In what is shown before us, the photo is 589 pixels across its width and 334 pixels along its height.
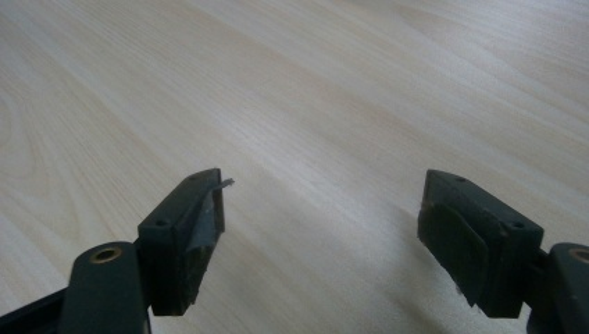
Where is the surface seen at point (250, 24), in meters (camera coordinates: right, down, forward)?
(-0.026, -0.084, 0.178)

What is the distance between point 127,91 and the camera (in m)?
0.165

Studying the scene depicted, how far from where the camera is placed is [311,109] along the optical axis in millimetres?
148

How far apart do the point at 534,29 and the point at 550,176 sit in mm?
84

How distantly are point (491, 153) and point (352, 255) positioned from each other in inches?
2.93

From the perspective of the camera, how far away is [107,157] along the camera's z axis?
5.81 inches

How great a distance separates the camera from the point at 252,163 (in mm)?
138

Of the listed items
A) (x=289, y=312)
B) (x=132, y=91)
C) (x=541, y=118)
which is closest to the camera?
(x=289, y=312)

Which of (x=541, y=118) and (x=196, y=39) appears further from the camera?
(x=196, y=39)

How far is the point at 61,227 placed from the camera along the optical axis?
13.4 cm

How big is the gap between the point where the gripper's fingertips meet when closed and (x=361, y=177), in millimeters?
27

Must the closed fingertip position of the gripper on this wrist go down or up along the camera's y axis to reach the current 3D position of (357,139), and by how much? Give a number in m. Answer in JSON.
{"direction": "up", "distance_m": 0.019}

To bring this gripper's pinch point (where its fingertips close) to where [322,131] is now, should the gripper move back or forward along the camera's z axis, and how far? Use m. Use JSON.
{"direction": "forward", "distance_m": 0.029}

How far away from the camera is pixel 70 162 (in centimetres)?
14.9

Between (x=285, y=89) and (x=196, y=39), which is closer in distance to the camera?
(x=285, y=89)

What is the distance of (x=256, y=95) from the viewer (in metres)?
0.155

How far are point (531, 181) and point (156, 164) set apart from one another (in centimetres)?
16.3

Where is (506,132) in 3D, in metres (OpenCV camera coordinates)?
(0.093, -0.015, 0.132)

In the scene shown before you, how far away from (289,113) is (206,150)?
1.73 inches

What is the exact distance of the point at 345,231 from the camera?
0.395 feet

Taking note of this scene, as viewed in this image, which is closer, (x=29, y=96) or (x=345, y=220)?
(x=345, y=220)

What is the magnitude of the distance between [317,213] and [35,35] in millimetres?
218

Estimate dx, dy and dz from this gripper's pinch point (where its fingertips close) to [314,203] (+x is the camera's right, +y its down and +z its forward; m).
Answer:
(0.000, 0.009, 0.014)

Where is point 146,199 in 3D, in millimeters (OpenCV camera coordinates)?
(-66, 15, 135)

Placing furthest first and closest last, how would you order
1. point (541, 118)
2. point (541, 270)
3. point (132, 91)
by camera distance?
point (132, 91) > point (541, 118) > point (541, 270)

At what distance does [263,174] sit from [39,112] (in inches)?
5.31

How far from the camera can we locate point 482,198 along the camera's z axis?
2.82 inches
